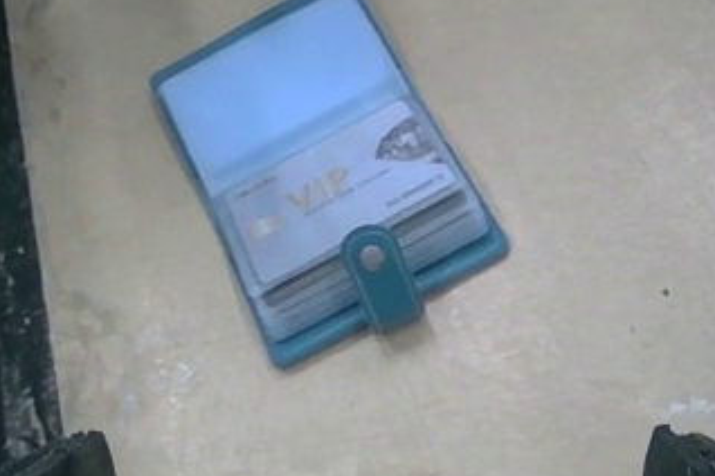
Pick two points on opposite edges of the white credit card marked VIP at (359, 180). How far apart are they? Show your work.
True size ~ 8.7 cm
Endpoints: (242, 242), (433, 141)
Apparent size = sqrt((433 - 242)**2 + (242 - 141)**2) = 216 px
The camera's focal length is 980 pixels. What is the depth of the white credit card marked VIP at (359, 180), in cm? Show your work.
Distance from the camera = focal length * true size / apparent size = 980 * 8.7 / 216 = 39.5 cm
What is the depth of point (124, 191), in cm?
44.2
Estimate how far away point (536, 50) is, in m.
0.427
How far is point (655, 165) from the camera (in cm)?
39.1
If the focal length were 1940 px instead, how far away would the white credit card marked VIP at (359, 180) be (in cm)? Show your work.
Distance from the camera = focal length * true size / apparent size = 1940 * 8.7 / 216 = 78.1 cm
